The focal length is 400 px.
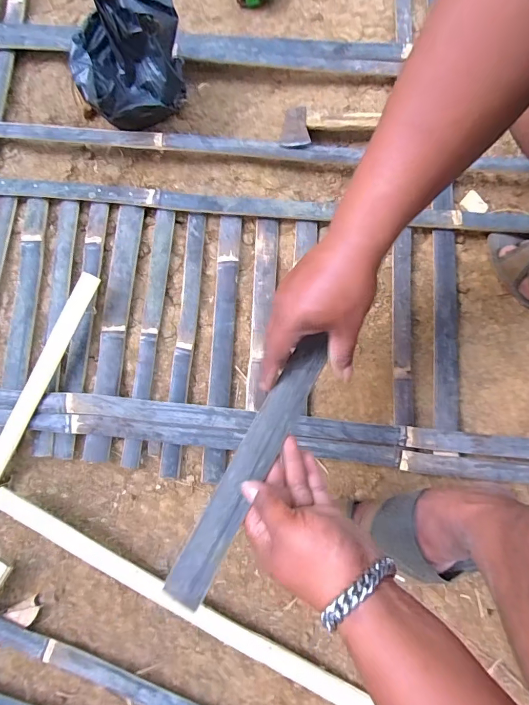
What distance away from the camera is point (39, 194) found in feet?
1.986

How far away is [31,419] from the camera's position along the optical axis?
0.541 meters

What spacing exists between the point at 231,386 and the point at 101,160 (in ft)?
1.367

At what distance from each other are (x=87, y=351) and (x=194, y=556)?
359 millimetres

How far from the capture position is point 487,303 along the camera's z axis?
1.926 feet

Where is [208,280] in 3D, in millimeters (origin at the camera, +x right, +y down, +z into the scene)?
(-84, -109, 606)

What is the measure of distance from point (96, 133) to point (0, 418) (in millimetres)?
442

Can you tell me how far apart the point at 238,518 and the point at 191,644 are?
0.292m

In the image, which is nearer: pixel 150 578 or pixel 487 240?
pixel 150 578

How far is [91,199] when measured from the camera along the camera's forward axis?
0.603 metres

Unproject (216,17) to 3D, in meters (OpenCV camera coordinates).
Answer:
(-0.083, -0.572, 0.685)

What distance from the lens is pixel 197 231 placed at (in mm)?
600

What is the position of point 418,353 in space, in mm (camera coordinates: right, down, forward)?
(221, 1, 576)

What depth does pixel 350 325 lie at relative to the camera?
35.0cm

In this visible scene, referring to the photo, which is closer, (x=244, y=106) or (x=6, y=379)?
(x=6, y=379)

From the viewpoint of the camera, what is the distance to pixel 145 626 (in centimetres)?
51.3

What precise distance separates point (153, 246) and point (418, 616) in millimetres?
537

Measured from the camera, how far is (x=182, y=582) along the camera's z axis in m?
0.319

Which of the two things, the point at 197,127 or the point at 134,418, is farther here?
the point at 197,127

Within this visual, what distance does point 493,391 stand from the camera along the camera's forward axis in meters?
0.566

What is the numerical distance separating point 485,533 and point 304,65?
69.1cm
